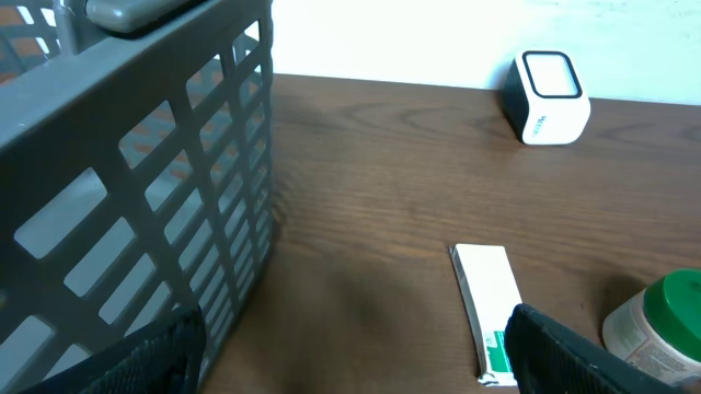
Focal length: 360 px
fingertips to the green lid near column 673, row 294, forward component along the tool axis only?
Options: 0.089 m | 0.130 m
-> 0.130 m
In image terms, is the green lid near column 673, row 294 left of the end effector?
Options: Yes | No
-> No
